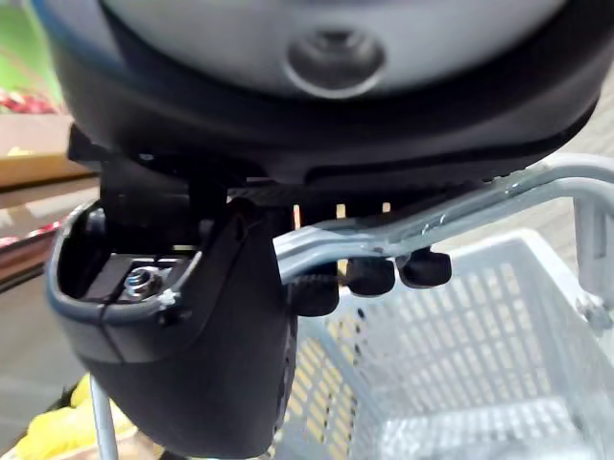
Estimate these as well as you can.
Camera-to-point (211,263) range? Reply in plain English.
2.4 in.
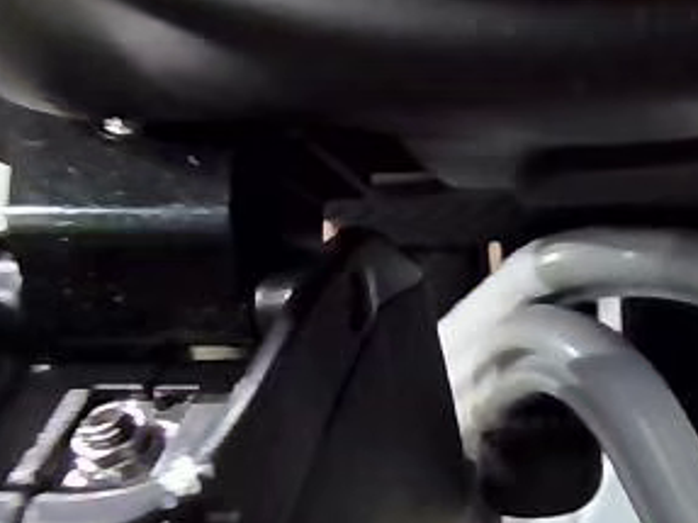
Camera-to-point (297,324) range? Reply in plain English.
2.2 in.
